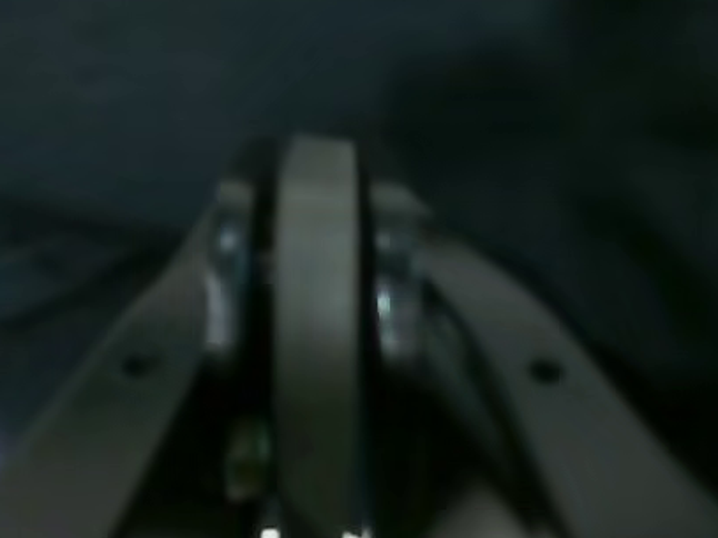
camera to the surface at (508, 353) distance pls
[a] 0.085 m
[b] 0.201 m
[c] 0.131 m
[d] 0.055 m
a

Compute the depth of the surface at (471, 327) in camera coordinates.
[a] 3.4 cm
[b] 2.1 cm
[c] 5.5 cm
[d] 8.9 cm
d

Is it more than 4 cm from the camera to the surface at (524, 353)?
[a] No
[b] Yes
b

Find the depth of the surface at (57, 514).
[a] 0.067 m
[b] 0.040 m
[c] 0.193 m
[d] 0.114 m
a

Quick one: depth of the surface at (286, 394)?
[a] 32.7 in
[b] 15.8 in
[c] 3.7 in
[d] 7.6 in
c

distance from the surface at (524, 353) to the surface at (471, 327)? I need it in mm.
6 mm

